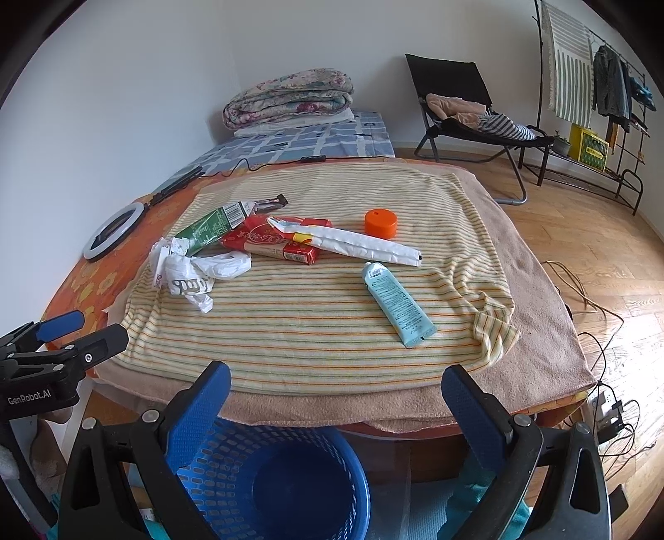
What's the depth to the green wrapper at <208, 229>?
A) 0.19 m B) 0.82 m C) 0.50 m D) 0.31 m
D)
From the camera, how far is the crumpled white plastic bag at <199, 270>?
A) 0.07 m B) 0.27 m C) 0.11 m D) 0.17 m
B)
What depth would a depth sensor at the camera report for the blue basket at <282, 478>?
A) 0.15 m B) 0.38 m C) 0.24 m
B)
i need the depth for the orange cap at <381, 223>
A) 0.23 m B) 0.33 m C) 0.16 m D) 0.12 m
B)
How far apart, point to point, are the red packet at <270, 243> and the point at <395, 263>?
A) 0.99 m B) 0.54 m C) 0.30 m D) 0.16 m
D)
